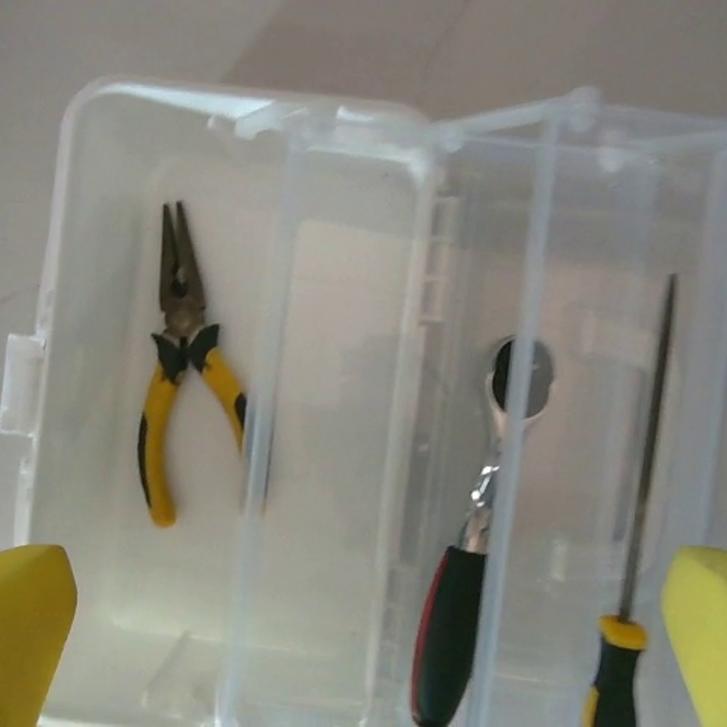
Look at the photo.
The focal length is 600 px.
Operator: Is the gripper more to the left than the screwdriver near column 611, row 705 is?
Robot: Yep
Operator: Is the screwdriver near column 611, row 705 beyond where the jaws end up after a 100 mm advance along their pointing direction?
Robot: Nope
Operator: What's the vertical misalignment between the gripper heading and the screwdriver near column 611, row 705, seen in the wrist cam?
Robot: Shift 102 mm down to line up.
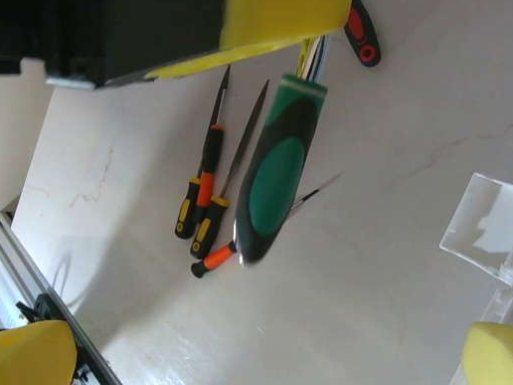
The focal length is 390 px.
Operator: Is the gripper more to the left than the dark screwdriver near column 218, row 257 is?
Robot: Nope
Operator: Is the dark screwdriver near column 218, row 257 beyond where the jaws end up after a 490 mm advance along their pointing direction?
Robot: Nope
